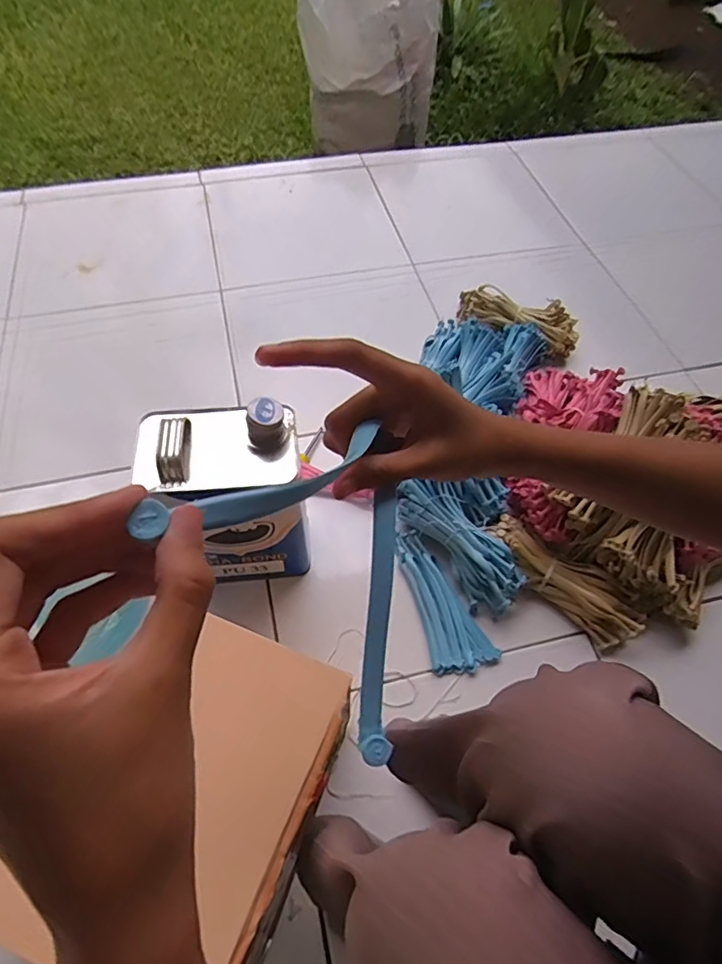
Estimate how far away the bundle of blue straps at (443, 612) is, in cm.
72.7
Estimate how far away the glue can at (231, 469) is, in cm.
65.0
